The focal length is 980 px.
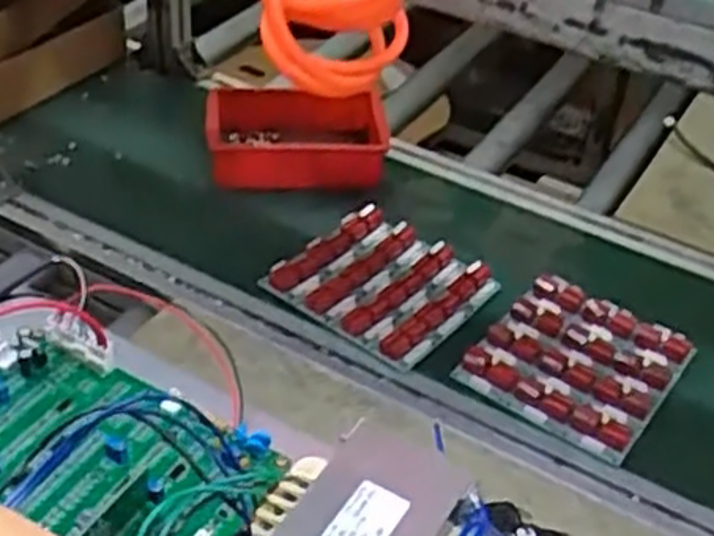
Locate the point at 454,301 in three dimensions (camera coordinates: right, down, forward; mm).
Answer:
(96, 33, 964)

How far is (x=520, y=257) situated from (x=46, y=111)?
0.617 meters

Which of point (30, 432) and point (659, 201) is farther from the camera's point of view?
point (659, 201)

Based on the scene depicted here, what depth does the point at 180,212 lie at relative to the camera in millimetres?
1114

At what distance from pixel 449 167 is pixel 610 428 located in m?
0.464

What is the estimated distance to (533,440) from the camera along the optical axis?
0.842 metres

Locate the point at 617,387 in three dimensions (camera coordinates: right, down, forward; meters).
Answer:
(0.233, 0.107, 0.883)

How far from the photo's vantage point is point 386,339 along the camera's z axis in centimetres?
89.7

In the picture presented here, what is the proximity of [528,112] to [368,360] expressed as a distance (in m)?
0.597

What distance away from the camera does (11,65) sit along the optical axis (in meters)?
1.176

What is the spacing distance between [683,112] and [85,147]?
76.2cm

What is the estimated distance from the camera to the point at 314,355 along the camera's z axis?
0.895 m

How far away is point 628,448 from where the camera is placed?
836 mm

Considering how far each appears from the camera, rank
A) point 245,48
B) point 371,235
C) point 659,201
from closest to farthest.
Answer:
point 371,235, point 659,201, point 245,48

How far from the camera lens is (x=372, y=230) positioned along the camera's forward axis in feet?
3.394

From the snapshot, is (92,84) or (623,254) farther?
(92,84)

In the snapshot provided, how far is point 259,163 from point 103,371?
63.7 centimetres

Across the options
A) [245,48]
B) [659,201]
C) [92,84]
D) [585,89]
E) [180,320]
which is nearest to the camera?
[180,320]

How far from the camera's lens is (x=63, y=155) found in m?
1.122

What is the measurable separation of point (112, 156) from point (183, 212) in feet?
0.369

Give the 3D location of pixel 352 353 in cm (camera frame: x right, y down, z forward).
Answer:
(-0.4, 7.9, 89.8)

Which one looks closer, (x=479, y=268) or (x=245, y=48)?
(x=479, y=268)

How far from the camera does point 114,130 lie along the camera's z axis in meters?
1.178
